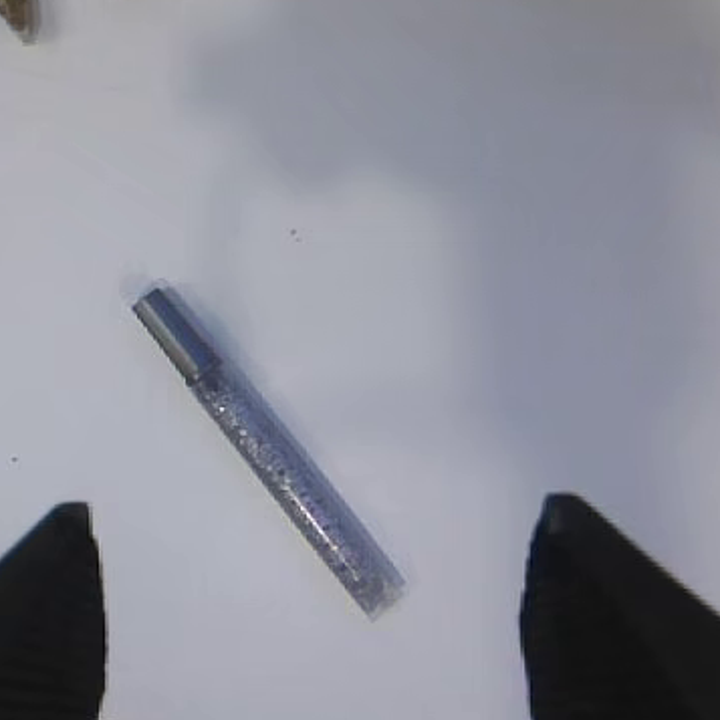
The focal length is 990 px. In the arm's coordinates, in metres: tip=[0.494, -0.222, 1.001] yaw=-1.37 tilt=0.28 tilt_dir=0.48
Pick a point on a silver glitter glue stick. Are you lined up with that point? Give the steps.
Silver glitter glue stick: at (293, 478)
Where the gripper would land: (345, 301)
Offset right in the picture ≈ -0.016 m
Offset up in the picture ≈ -0.057 m
Picture right, in the arm's axes = (cos(yaw), sin(yaw)) = (cos(-1.37), sin(-1.37)) = (0.199, -0.980)
Picture up, in the arm's axes = (-sin(yaw), cos(yaw)) = (0.980, 0.199)
Move = offset right * picture right + offset up * picture up = -0.016 * (0.199, -0.980) + (-0.057) * (0.980, 0.199) = (-0.059, 0.004) m
Goal = tip + move = (0.494, -0.222) + (-0.059, 0.004) = (0.435, -0.218) m
Length of the move = sqrt((-0.059)^2 + 0.004^2) = 0.059 m
Lined up (within 0.02 m)? 0.059 >= 0.02, so no
